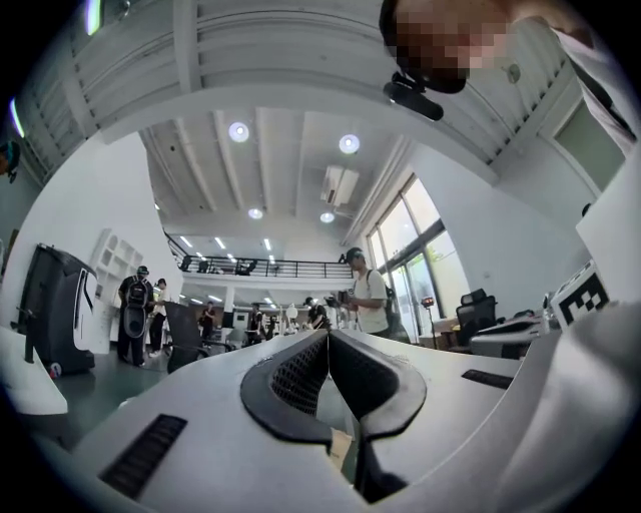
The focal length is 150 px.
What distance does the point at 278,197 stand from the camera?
5.62m

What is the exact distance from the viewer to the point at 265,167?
4.37 meters

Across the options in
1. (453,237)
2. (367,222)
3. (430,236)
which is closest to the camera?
(453,237)

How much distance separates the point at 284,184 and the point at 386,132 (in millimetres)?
3709

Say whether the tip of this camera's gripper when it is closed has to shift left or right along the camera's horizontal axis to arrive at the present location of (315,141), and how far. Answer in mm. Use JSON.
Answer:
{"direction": "left", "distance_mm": 235}

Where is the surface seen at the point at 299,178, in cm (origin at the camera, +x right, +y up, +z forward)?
(-79.7, 257.5, 469.7)

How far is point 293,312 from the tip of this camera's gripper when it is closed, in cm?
169.8

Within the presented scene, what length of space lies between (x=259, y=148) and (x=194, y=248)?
5.55 meters

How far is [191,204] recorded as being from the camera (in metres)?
5.07

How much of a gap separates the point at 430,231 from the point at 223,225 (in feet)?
23.23

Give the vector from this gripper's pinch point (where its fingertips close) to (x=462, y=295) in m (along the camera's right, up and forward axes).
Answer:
(2.518, -0.662, 2.046)

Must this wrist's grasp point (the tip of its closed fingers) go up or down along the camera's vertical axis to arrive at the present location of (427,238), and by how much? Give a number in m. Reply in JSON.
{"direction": "up", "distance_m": 0.437}

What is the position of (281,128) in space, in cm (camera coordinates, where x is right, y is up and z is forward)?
(-117.2, 356.3, 342.3)

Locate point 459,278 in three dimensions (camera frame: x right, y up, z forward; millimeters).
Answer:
(2521, -412, 2261)

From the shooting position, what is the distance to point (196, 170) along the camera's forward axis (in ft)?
12.67

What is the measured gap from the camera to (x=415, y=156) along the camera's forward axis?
2.89 m

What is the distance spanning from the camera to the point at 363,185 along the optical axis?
5.02 metres

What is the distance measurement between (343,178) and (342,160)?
0.68 m

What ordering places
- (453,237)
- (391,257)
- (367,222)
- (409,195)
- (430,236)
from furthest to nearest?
1. (367,222)
2. (391,257)
3. (409,195)
4. (430,236)
5. (453,237)

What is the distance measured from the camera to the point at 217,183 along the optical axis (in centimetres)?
469.8

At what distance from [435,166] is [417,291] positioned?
2.83m

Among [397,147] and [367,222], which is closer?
[397,147]

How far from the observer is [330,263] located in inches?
236.60

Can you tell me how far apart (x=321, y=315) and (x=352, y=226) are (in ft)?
12.12

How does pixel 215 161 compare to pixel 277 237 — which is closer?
pixel 215 161

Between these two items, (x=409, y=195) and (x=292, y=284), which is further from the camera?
(x=292, y=284)

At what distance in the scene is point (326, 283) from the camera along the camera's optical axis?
5.63 m
